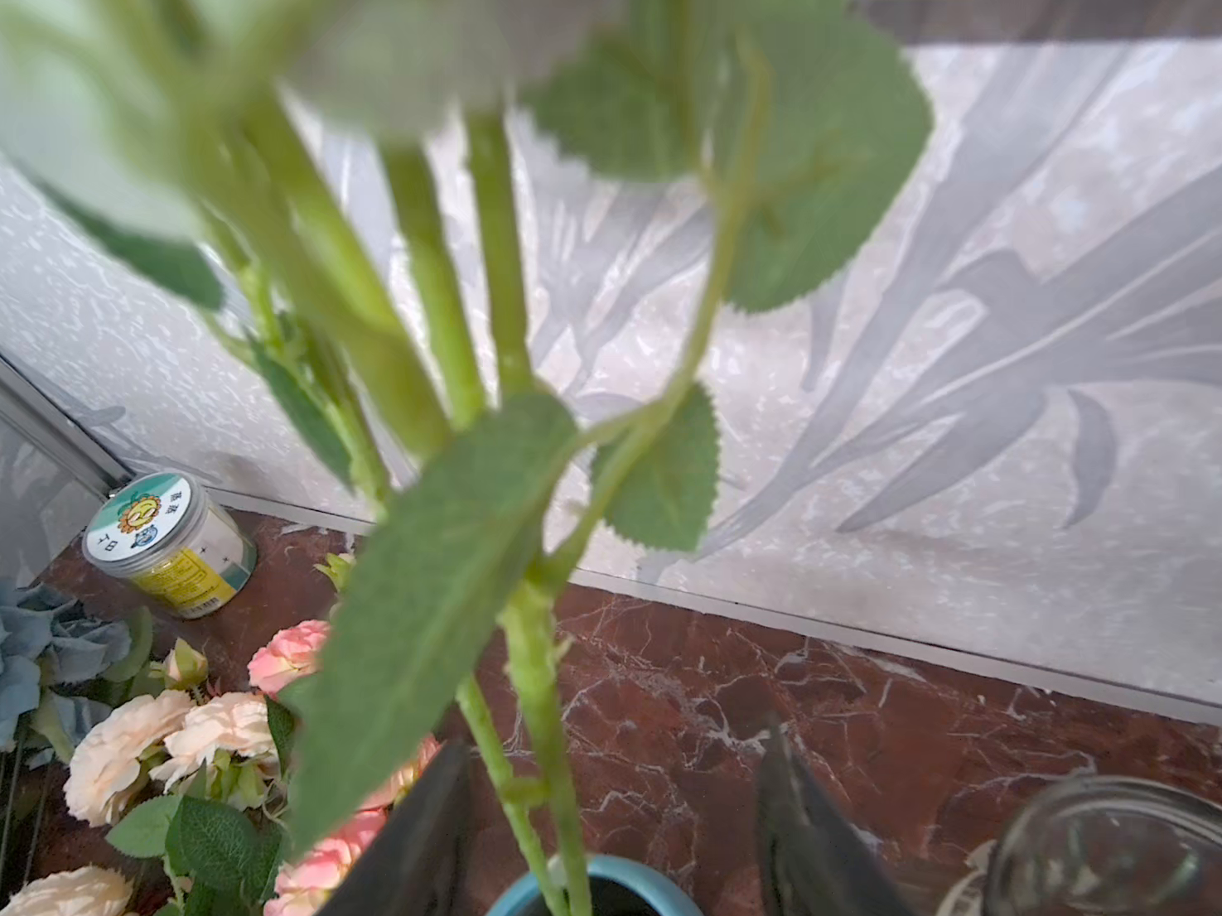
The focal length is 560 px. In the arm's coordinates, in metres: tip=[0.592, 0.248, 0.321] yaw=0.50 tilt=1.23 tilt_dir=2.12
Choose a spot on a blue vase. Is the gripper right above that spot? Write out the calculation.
Blue vase: at (521, 903)
Spot straight below the gripper: (650, 869)
Offset right in the picture ≈ -0.037 m
Offset up in the picture ≈ -0.009 m
Picture right, in the arm's axes = (cos(yaw), sin(yaw)) = (cos(0.50), sin(0.50)) = (0.878, 0.479)
Picture up, in the arm's axes = (-sin(yaw), cos(yaw)) = (-0.479, 0.878)
Move = offset right × picture right + offset up × picture up = -0.037 × (0.878, 0.479) + (-0.009) × (-0.479, 0.878) = (-0.028, -0.026) m
Target = tip + move = (0.592, 0.248) + (-0.028, -0.026) = (0.564, 0.222) m
Length of the move = √((-0.028)² + (-0.026)²) = 0.038 m
Lined up (within 0.02 m)? 0.038 ≥ 0.02, so no
